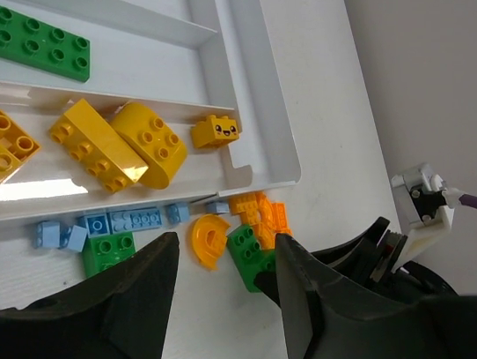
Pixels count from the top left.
Input: Suppose the green brick at pixel <18, 38> leans over sideways onto the thin green lego at pixel <252, 259>. Which side of the green brick at pixel <18, 38> should be propped, left or right, camera's view?
Output: Right.
Input: Measuring horizontal pixel position from the image's left edge, is the green brick at pixel <18, 38> nearer to that edge than the thin green lego at pixel <252, 259>?
Output: Yes.
Input: With two side-by-side cameras at this spot, which would have the smaller pixel offset between views: the green brick at pixel <18, 38> or the thin green lego at pixel <252, 259>?
Output: The thin green lego.
